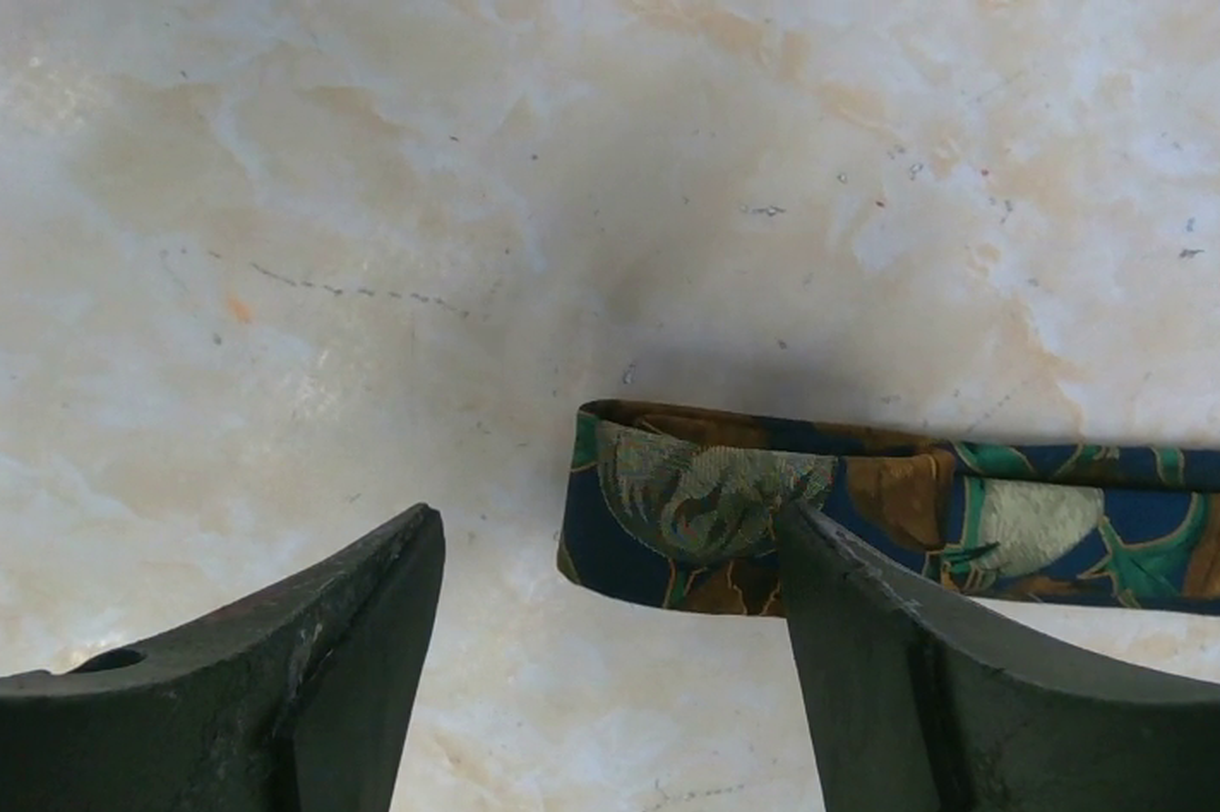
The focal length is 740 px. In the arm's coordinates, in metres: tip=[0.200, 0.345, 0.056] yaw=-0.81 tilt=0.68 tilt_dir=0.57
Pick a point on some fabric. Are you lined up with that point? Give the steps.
Fabric: at (1171, 530)
Going straight down, the gripper lands at: (605, 507)
Gap right in the image ≈ 0.164 m
Gap up in the image ≈ -0.022 m
Image right, in the arm's axes = (cos(yaw), sin(yaw)) = (cos(-0.81), sin(-0.81)) = (0.689, -0.724)
Image up, in the arm's axes = (-sin(yaw), cos(yaw)) = (0.724, 0.689)
Move = gap right * image right + gap up * image up = 0.164 * (0.689, -0.724) + (-0.022) * (0.724, 0.689) = (0.097, -0.134) m
Target = tip + move = (0.200, 0.345) + (0.097, -0.134) = (0.297, 0.211) m
Length of the move = sqrt(0.097^2 + (-0.134)^2) = 0.165 m
Lined up (within 0.02 m)? 0.165 >= 0.02, so no
